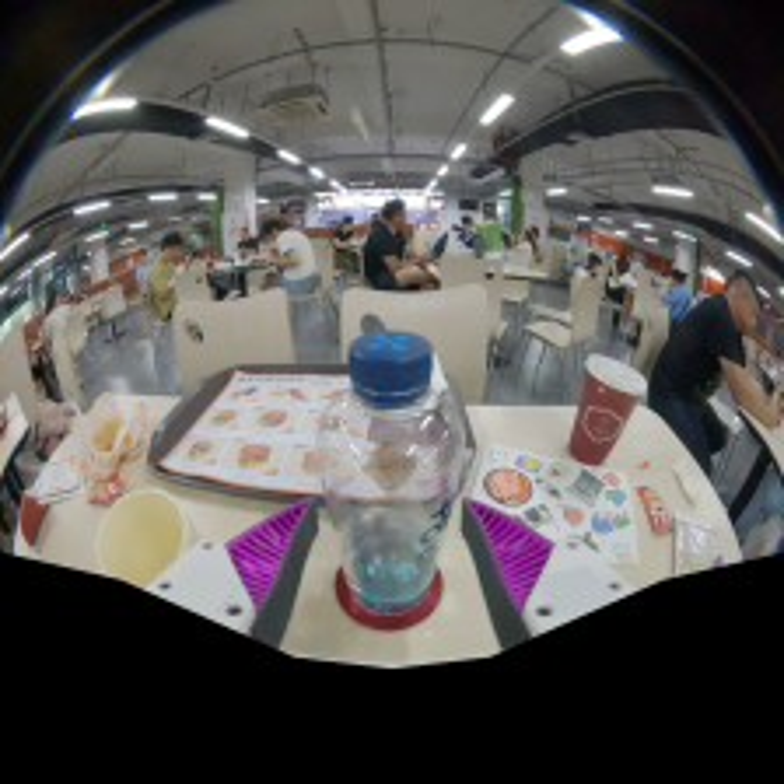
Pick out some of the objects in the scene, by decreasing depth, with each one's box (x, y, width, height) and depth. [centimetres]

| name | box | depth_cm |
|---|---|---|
| beige chair | [175, 270, 39, 34] | 171.5 |
| beige chair | [525, 276, 77, 116] | 157.1 |
| beige chair | [172, 290, 122, 102] | 66.2 |
| beige chair | [340, 284, 146, 122] | 66.0 |
| brown serving tray | [147, 364, 329, 140] | 39.1 |
| sticker sheet | [161, 371, 189, 123] | 37.7 |
| sticker sheet | [472, 444, 165, 120] | 28.4 |
| red paper cup | [570, 357, 78, 109] | 26.9 |
| red coaster | [336, 567, 108, 63] | 18.5 |

